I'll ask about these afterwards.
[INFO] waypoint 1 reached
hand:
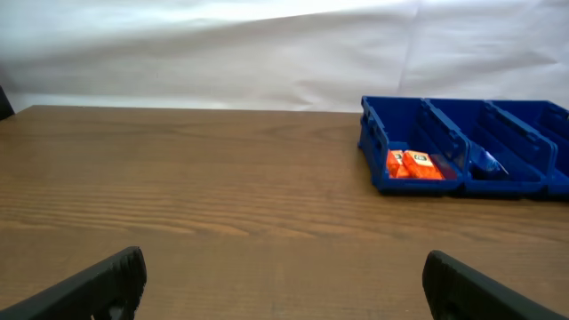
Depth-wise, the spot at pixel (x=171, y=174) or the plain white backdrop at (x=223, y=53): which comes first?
the spot at pixel (x=171, y=174)

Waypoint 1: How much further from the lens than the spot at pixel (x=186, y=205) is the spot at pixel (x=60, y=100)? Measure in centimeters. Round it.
26 cm

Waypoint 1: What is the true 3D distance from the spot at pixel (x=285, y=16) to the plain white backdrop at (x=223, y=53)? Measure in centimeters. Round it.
14 cm

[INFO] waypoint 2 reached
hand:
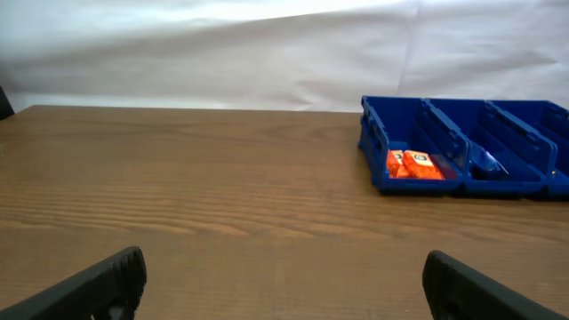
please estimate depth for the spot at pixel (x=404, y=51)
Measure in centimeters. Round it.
53 cm

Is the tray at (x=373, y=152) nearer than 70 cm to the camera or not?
yes

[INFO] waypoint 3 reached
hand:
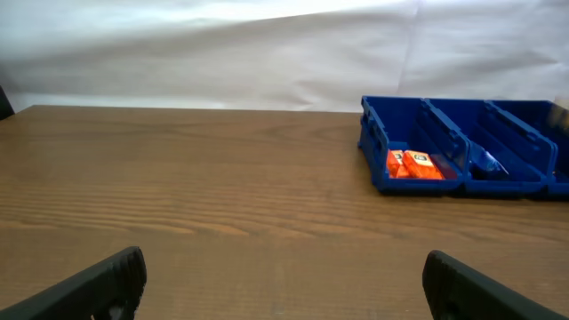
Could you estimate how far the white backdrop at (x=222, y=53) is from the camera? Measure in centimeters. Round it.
55 cm

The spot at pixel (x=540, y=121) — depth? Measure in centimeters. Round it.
45 cm

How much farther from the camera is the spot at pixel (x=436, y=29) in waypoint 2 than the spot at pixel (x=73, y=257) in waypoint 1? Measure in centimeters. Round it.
22 cm

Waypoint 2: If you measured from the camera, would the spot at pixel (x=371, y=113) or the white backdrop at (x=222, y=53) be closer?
the spot at pixel (x=371, y=113)

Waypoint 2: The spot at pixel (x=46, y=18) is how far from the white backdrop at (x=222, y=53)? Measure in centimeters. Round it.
33 cm

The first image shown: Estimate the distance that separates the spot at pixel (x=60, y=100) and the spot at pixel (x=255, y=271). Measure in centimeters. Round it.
61 cm

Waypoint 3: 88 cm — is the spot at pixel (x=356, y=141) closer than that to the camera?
yes

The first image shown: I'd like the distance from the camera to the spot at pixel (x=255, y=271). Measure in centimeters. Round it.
28 cm

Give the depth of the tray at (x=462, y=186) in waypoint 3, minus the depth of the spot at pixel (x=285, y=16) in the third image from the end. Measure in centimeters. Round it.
-16 cm

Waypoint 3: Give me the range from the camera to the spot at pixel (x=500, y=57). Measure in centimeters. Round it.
53 cm

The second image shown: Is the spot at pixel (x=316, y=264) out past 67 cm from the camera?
no

